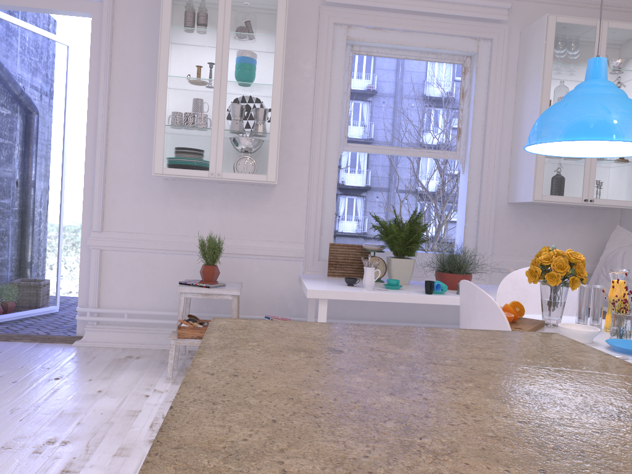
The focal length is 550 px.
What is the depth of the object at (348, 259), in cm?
384.3
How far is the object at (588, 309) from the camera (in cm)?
233.5
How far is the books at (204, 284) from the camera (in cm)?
360.4
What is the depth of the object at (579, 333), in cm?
207.6
